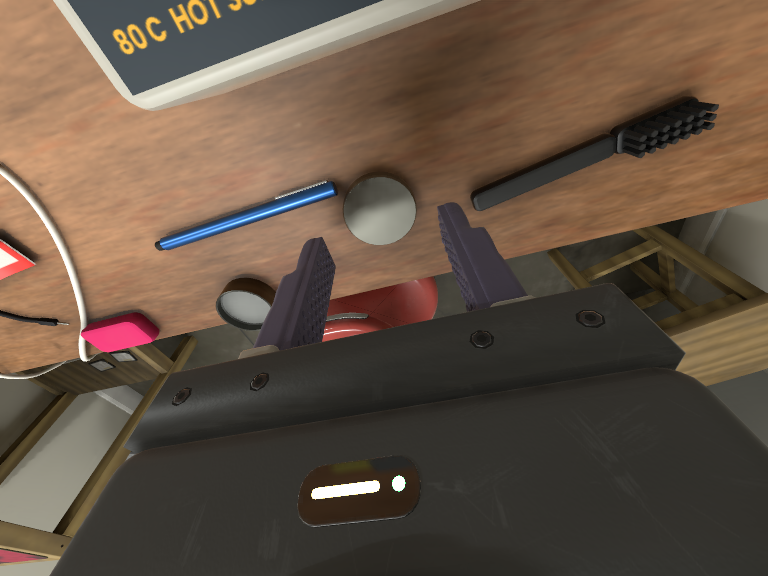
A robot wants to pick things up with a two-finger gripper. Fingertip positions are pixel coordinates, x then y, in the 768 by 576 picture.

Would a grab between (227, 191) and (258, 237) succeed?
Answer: Yes

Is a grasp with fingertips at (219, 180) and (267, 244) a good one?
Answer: Yes

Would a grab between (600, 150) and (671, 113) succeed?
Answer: No

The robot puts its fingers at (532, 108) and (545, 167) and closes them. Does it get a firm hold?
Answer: No

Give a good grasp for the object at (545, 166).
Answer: [[613, 90], [633, 177]]

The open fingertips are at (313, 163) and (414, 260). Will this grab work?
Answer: No

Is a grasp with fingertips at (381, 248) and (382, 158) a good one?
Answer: Yes

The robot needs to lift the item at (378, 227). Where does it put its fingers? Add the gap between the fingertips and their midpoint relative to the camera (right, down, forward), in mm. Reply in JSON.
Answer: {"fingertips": [[375, 267], [385, 127]], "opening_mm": 85, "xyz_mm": [-3, -47, 172]}

